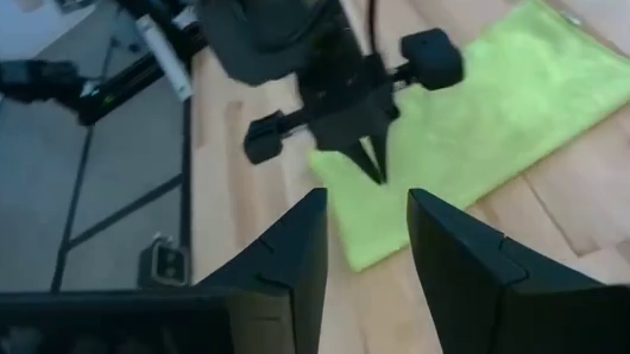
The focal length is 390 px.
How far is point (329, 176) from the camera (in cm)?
42.1
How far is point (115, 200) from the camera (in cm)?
202.4
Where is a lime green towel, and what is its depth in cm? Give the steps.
Position in the image: (549, 81)
Edges: (333, 210), (593, 39)
Span in pixels = sqrt((593 - 333)^2 + (210 - 39)^2) = 311 px
Physical span ≈ 29.8 cm
Depth = focal length * physical span / span in pixels = 390 * 29.8 / 311 = 37.4 cm
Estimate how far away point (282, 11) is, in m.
0.199
